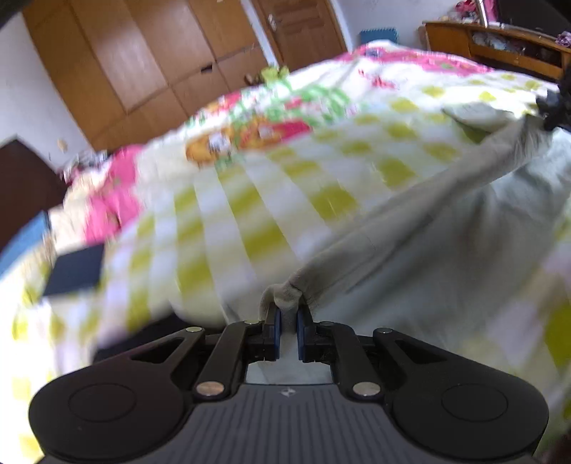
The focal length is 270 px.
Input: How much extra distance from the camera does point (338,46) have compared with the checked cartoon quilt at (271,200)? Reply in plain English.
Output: The difference in camera distance, point (338,46) minus the checked cartoon quilt at (271,200), is 203.5 cm.
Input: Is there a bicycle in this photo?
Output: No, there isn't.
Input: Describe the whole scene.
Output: A black gripper is at a long piece of grey cloth stretched over a large patterned cover with green and white checks and pink floral areas. Some dark items lie along the left side. Brown wooden furniture and a pale wall are in the background.
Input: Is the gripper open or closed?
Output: The gripper's fingers are closed together.
